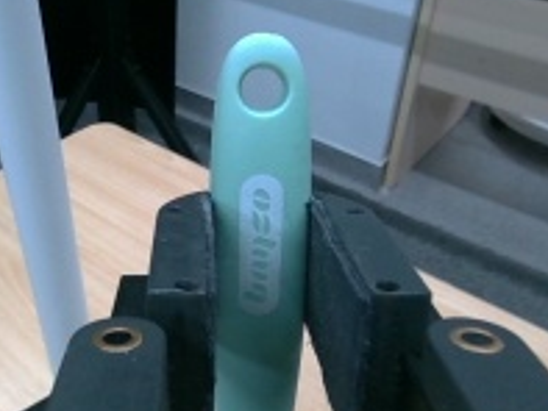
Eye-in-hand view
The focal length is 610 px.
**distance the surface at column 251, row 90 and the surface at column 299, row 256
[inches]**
1.2

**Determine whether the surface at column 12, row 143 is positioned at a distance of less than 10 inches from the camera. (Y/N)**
Y

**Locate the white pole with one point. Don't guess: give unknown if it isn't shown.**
column 12, row 93

